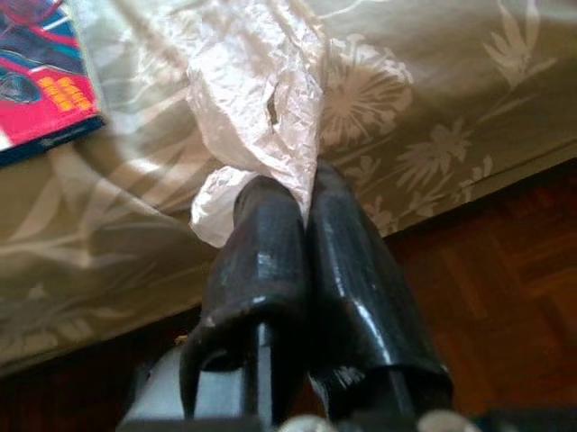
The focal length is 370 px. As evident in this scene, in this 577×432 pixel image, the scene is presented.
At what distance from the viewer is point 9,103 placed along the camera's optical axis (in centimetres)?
20.3

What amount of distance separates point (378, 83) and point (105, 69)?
168 millimetres

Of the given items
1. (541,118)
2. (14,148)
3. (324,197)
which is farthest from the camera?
(541,118)

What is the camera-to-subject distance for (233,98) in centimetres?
9.3

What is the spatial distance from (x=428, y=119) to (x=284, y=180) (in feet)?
0.702

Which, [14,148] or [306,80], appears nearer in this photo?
[306,80]

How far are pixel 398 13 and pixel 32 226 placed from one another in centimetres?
26.3

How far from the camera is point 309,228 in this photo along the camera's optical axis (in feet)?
0.213

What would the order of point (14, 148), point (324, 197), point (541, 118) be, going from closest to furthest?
point (324, 197) → point (14, 148) → point (541, 118)

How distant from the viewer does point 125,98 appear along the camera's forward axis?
0.214 m

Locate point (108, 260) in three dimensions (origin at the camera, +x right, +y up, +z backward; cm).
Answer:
(-12.0, -3.1, -24.3)

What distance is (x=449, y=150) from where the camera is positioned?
296 mm

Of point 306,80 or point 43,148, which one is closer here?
point 306,80

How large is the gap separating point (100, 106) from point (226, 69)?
0.480ft

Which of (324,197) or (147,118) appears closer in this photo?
(324,197)

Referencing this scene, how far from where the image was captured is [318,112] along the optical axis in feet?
0.280

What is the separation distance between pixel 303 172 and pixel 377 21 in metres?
0.202

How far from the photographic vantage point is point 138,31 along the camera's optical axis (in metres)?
0.222

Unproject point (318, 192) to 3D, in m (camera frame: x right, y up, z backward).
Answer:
(0.006, 0.004, -0.072)

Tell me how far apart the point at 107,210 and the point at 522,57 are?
0.937 ft

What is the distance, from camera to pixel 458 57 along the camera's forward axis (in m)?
0.235

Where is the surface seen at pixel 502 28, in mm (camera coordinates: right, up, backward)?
(140, 122, -234)

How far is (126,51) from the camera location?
0.717 feet
